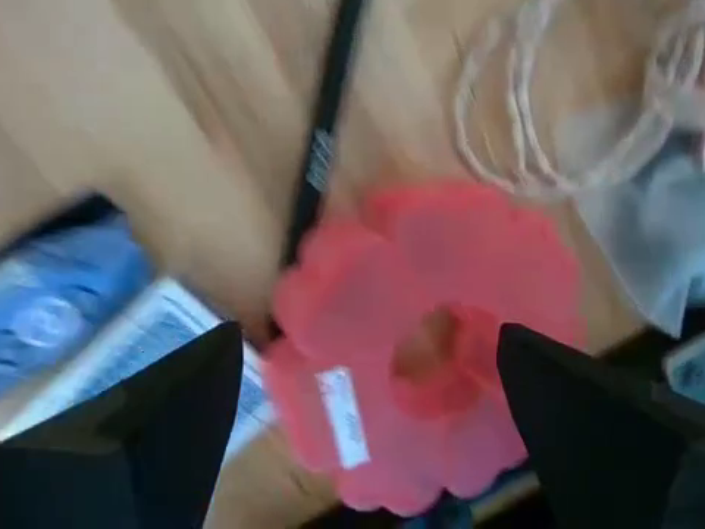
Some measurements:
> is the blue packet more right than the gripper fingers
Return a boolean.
False
